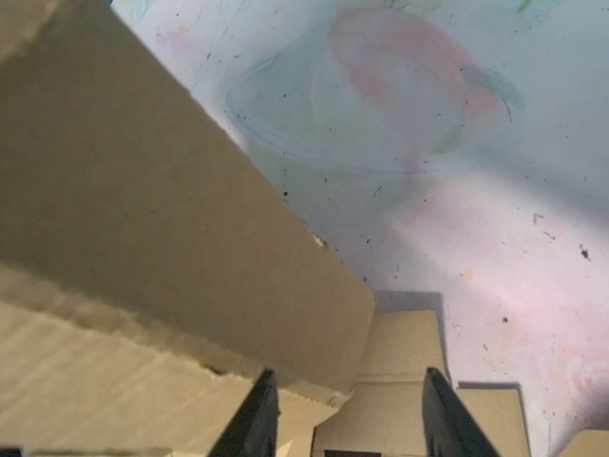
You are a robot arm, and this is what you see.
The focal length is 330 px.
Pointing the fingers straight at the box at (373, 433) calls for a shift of 0.02 m right and 0.14 m down.
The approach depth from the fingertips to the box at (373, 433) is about 0.07 m.
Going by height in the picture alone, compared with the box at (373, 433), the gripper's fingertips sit higher.
